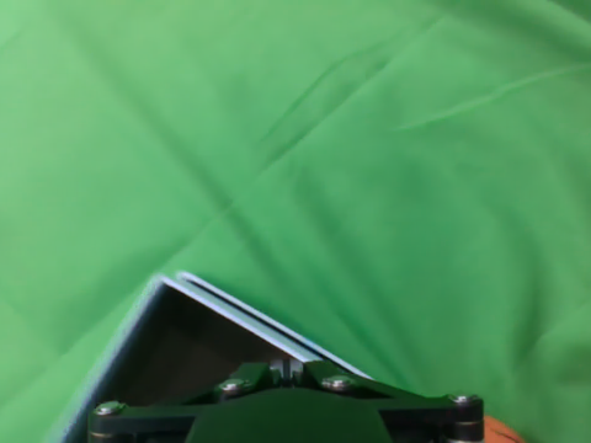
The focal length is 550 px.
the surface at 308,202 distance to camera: 327 mm
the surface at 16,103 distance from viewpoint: 348 mm
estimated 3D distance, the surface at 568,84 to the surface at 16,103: 334 mm
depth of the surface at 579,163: 320 mm
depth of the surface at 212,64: 344 mm
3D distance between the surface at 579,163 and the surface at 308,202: 157 mm
